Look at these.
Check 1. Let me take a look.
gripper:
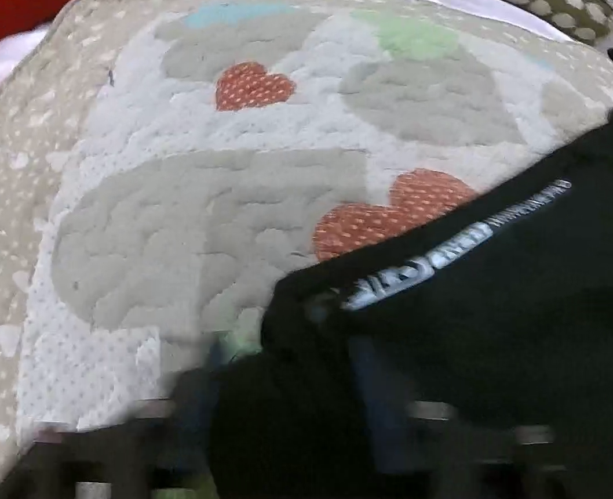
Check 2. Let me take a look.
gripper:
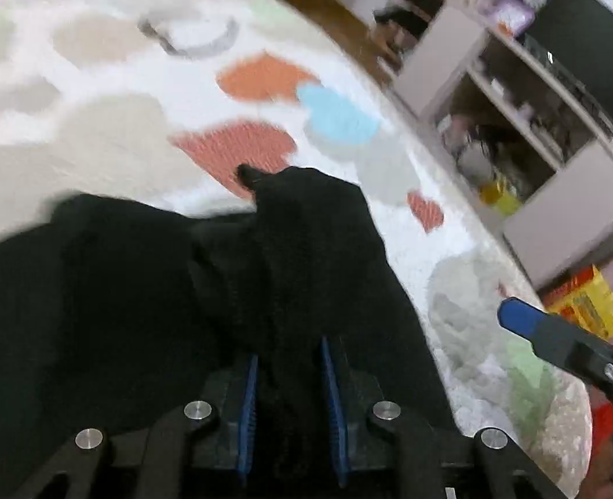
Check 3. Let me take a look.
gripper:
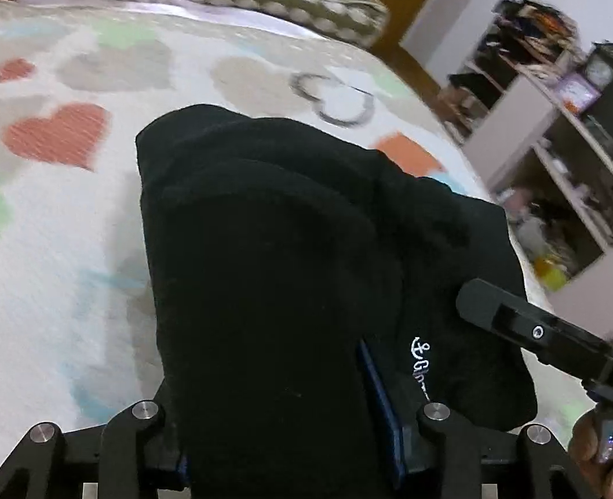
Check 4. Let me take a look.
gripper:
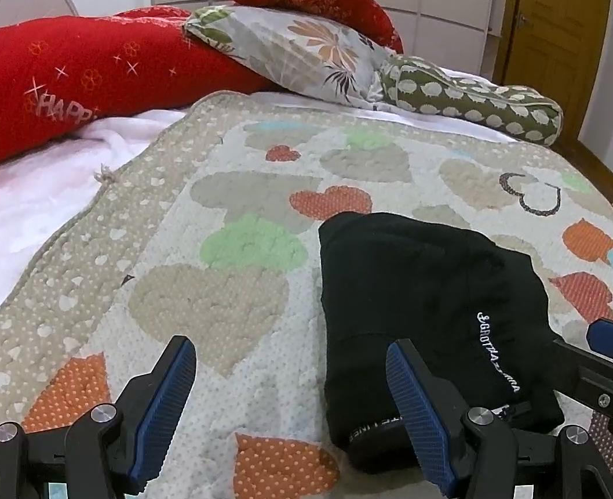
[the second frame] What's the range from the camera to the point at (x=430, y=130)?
157.1 centimetres
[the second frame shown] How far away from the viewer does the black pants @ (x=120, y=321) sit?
13.4 centimetres
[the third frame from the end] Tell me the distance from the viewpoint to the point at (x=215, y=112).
26.4 centimetres
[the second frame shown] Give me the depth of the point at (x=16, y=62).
21.0 centimetres
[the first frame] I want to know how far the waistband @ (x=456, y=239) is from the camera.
14.9 centimetres
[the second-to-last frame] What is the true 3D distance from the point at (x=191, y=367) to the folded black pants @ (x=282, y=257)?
3.6 centimetres
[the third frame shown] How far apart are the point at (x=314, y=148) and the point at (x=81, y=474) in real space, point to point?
12.0 centimetres
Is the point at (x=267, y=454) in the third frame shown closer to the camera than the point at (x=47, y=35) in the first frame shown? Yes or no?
yes
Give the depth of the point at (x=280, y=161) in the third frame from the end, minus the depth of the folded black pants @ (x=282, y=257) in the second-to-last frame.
16.9 centimetres
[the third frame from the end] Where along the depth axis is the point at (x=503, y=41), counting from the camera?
109.9 centimetres
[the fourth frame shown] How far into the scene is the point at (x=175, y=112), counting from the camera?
56.1 centimetres
